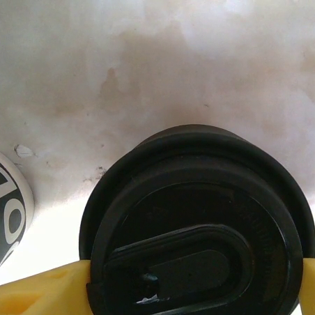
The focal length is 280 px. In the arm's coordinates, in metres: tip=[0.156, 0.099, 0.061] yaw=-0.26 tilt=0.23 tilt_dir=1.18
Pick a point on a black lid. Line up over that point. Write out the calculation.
Black lid: pixel (196, 238)
Where the gripper would land: (197, 273)
Offset right in the image ≈ 0.000 m
Offset up in the image ≈ 0.016 m
Image right, in the arm's axes = (cos(yaw), sin(yaw)) = (cos(-0.26), sin(-0.26)) = (0.966, -0.257)
Image up, in the arm's axes = (-sin(yaw), cos(yaw)) = (0.257, 0.966)
Move = offset right * image right + offset up * image up = 0.000 * (0.966, -0.257) + 0.016 * (0.257, 0.966) = (0.004, 0.015) m
New position = tip + move = (0.156, 0.099) + (0.004, 0.015) = (0.160, 0.114) m
Distance to move = sqrt(0.004^2 + 0.015^2) = 0.016 m
Already lined up (within 0.02 m)? 0.016 < 0.02, so yes
